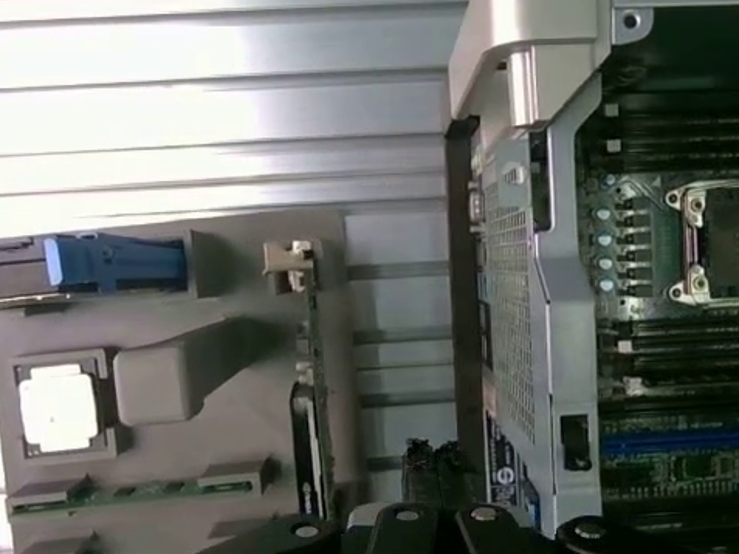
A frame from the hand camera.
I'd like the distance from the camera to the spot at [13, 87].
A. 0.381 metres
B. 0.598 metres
A
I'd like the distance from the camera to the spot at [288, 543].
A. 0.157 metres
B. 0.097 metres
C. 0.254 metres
B
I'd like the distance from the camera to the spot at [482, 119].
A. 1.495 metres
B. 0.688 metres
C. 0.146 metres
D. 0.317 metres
D
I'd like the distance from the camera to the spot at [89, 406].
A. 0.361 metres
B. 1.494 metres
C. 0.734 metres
A
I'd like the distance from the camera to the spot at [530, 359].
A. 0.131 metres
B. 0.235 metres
B
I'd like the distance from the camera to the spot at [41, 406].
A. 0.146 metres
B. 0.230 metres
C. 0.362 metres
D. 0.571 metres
C
